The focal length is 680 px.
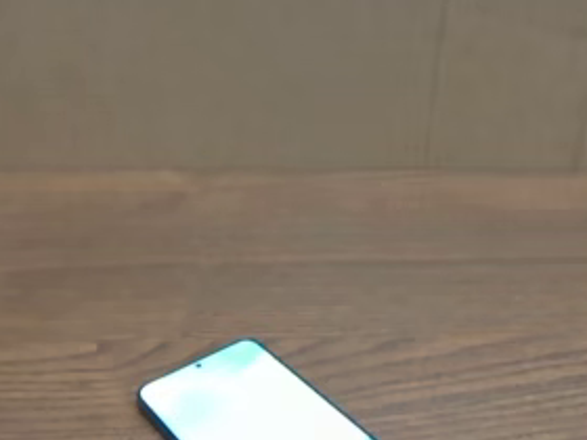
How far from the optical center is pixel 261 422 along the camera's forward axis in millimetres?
333

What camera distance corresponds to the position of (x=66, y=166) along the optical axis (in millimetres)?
624

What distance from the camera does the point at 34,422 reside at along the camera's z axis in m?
0.343

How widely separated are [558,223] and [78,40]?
0.418m

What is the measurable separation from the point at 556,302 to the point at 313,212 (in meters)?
0.202

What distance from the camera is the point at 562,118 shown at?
618 millimetres

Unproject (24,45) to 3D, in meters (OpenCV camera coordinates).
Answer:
(-0.221, -0.143, 0.573)

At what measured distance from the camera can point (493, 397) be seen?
0.360 meters

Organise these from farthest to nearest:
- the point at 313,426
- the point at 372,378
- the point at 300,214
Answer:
the point at 300,214 > the point at 372,378 > the point at 313,426

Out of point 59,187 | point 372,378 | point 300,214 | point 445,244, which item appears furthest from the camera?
point 59,187

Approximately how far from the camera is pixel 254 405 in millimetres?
344

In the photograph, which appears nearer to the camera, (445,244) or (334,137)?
(445,244)

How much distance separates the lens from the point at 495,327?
1.358 feet

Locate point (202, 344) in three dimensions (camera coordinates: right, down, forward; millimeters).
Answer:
(-53, 74, 401)

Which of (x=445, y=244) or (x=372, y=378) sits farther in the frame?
(x=445, y=244)

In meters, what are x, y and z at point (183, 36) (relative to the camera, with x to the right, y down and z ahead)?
(-0.090, -0.151, 0.574)

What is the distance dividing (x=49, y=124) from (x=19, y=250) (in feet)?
0.498

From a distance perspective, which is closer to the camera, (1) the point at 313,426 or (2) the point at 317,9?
(1) the point at 313,426

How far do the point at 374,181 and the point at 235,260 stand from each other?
0.179 meters

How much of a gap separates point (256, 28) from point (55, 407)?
349 mm

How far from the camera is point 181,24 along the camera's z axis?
56.8cm

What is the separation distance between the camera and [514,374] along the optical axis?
376mm

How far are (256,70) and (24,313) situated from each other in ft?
0.923
